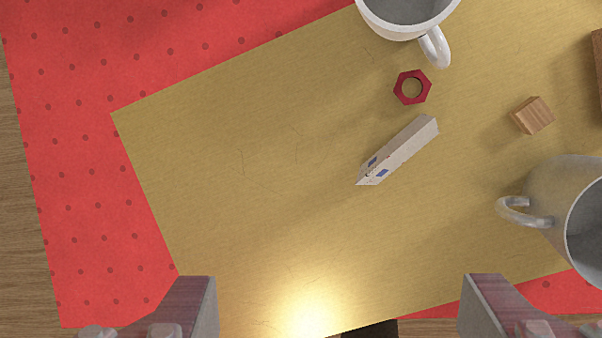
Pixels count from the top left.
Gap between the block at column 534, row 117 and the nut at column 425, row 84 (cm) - 7.9 cm
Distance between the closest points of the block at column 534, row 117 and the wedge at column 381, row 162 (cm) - 6.6 cm
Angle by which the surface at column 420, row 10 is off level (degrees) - 0 degrees
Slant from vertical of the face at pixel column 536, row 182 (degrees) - 5 degrees
